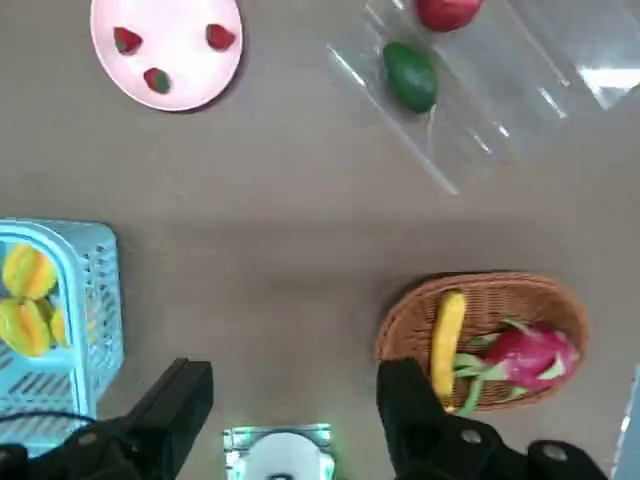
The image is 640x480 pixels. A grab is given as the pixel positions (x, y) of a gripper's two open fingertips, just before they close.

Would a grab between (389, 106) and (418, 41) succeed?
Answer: Yes

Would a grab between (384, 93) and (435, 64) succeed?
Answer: Yes

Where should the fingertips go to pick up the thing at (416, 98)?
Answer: [[384, 95], [432, 59]]

